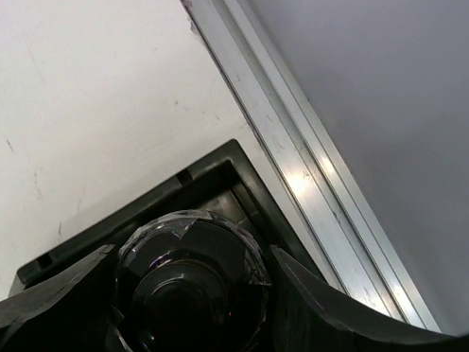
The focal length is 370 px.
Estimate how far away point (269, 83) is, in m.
0.305
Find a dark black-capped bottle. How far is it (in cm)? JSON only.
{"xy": [190, 299], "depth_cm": 11.3}
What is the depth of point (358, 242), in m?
0.294
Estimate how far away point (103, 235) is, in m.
0.202
